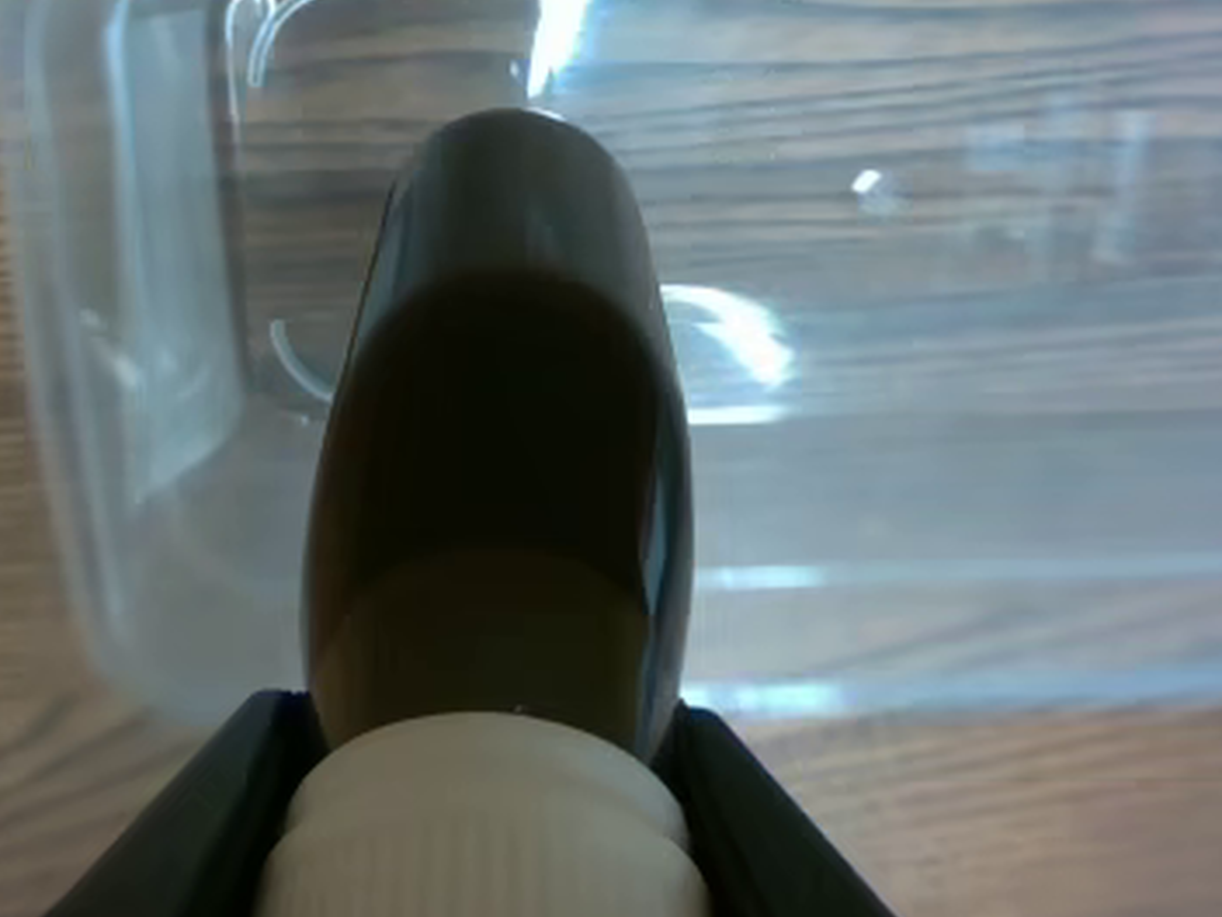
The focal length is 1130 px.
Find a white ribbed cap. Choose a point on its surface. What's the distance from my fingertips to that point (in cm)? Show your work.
Where the fingertips would meet: pixel (462, 753), depth ≈ 9.5 cm
White ribbed cap: pixel (480, 856), depth ≈ 6.6 cm
Forward = object depth - fingertip depth = 6.6 - 9.5 = -2.9 cm
Right of the fingertips ≈ 0.1 cm
Down from the fingertips ≈ -0.4 cm
Distance = sqrt(forward^2 + right^2 + down^2) = sqrt((-2.9)^2 + 0.1^2 + (-0.4)^2) = 2.9 cm
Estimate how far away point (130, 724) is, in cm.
30.9
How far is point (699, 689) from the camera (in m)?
0.309
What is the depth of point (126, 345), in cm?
27.1
